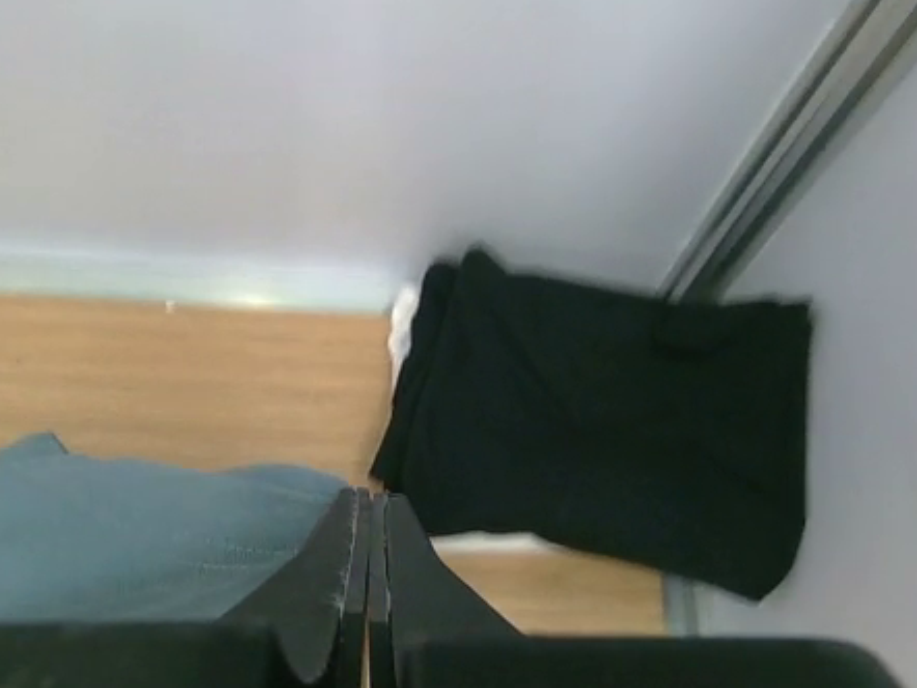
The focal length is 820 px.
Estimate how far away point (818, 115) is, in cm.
41.7
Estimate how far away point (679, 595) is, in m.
0.511
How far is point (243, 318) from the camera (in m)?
0.572
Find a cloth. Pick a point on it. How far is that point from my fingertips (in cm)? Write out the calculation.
Where the fingertips would meet: pixel (369, 516), depth: about 14.9 cm
Cloth: pixel (619, 423), depth: about 48.2 cm
Forward = object depth - fingertip depth = 48.2 - 14.9 = 33.3 cm
Right of the fingertips: about 14.2 cm
Down from the fingertips: about -1.4 cm
Total distance = sqrt(forward^2 + right^2 + down^2) = sqrt(33.3^2 + 14.2^2 + (-1.4)^2) = 36.2 cm
